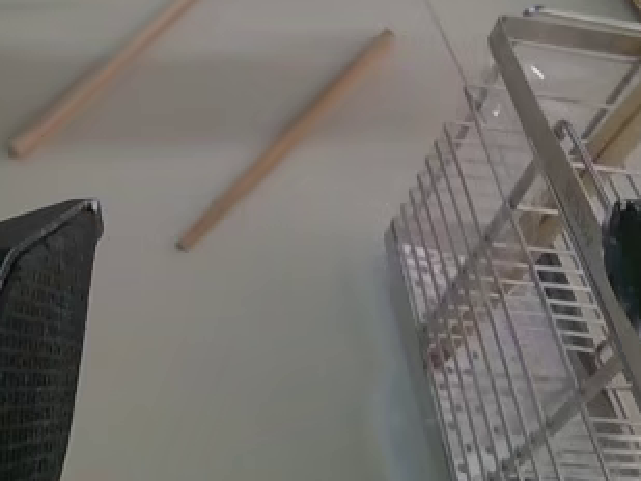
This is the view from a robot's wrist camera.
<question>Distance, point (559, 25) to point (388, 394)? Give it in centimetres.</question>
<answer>Approximately 16.2 centimetres.</answer>
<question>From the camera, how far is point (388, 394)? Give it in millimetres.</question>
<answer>Approximately 352 millimetres.</answer>
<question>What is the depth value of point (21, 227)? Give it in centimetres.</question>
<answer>Approximately 8.4 centimetres.</answer>
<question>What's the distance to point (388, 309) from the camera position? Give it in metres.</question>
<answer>Approximately 0.381 metres.</answer>
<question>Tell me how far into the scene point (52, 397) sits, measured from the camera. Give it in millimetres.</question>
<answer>Approximately 81 millimetres.</answer>
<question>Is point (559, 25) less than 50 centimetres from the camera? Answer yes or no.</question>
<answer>Yes.</answer>
